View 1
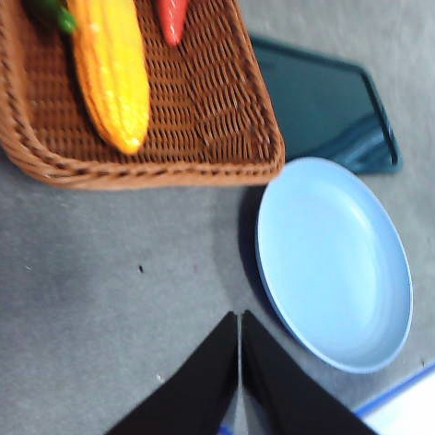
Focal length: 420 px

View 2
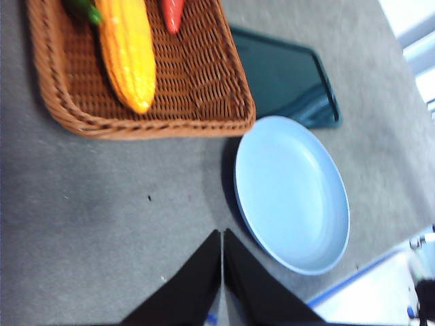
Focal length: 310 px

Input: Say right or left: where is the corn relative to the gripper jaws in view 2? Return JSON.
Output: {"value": "left"}
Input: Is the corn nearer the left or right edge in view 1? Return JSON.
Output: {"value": "left"}
